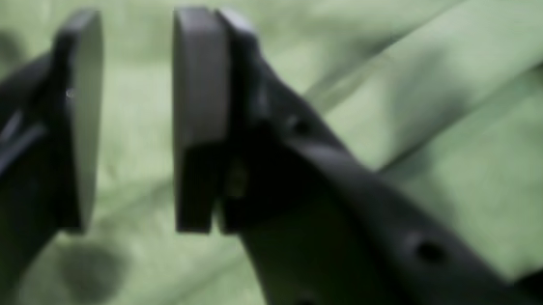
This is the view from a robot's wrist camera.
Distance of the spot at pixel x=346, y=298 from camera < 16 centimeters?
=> yes
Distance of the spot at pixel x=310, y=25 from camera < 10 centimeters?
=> no
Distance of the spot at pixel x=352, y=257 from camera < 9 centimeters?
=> yes
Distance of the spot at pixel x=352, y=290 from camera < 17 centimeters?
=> yes
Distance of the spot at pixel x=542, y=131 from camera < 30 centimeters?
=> no
